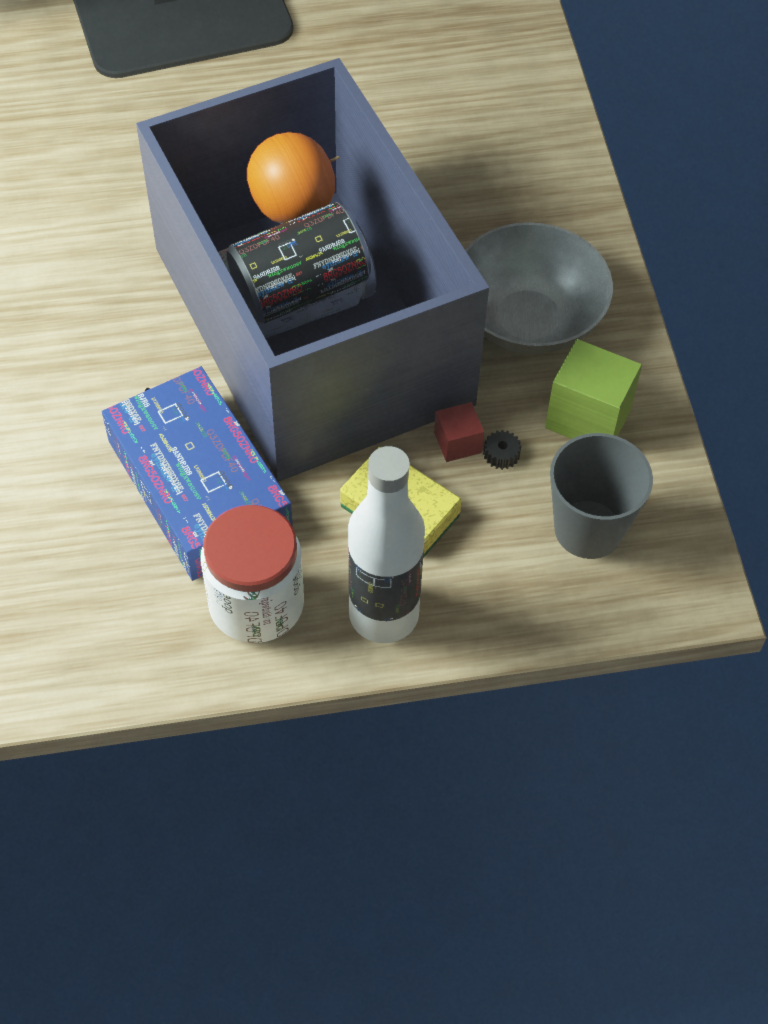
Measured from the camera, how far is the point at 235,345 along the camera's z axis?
4.505 ft

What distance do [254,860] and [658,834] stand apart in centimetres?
52.8

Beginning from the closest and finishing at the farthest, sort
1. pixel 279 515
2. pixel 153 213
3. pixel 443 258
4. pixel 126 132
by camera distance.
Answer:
pixel 279 515
pixel 443 258
pixel 153 213
pixel 126 132

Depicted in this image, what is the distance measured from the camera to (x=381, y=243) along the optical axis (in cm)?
152.6

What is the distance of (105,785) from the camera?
2104 millimetres

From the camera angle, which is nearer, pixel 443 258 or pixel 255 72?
pixel 443 258

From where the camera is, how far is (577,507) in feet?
4.628

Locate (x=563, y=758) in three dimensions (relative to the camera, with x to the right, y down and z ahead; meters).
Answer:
(0.241, 0.331, 2.134)

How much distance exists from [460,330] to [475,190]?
1.002ft

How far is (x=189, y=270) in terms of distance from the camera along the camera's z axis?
144.3cm

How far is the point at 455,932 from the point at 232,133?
105.8cm

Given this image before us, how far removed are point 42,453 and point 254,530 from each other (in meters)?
0.267

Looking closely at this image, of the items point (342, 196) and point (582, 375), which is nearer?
point (582, 375)

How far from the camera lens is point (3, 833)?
6.782 feet

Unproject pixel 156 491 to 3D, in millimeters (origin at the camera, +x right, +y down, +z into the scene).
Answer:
(-195, -18, 1358)

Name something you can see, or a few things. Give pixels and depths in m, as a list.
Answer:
- box (189, 460): 1.375 m
- block (458, 432): 1.414 m

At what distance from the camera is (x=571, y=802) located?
2101 millimetres

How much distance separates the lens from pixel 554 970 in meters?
1.985
